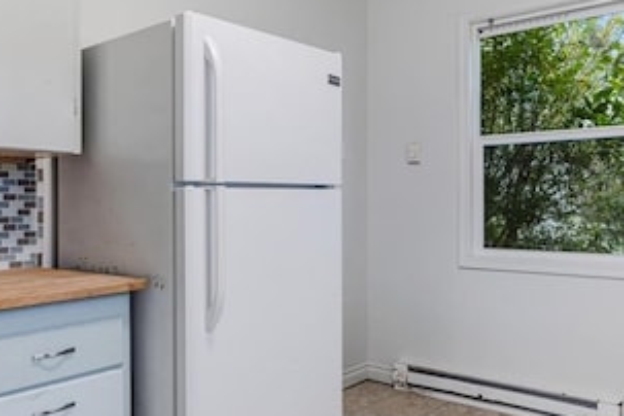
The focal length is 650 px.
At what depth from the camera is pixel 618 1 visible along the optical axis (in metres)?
3.17

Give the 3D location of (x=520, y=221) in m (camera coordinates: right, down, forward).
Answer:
(1.08, 0.07, 3.50)

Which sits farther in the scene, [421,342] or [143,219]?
[421,342]

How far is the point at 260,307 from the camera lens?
79.9 inches

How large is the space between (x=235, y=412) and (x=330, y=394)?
497mm

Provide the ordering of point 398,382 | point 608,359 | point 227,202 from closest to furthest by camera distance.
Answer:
1. point 227,202
2. point 608,359
3. point 398,382

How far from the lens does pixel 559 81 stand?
11.1ft

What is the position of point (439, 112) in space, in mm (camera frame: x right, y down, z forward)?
(686, -521, 3630)

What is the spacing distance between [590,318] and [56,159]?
251 cm

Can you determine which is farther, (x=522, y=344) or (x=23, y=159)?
(x=522, y=344)

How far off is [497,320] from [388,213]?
85cm

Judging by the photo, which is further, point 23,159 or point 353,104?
point 353,104

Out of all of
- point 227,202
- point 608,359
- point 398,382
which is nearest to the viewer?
point 227,202

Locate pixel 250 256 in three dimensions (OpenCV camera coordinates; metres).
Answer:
(-0.19, 0.15, 1.99)

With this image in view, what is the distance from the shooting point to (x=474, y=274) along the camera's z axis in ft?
11.6

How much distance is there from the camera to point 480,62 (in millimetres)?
3618

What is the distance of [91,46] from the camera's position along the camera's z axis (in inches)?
86.7

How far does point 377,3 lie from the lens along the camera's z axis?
153 inches

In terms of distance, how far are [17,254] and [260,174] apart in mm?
915

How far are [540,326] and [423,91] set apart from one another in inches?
54.9

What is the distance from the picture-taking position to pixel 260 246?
2.03 m

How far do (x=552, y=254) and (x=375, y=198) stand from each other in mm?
1017

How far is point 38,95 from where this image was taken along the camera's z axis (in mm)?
1888
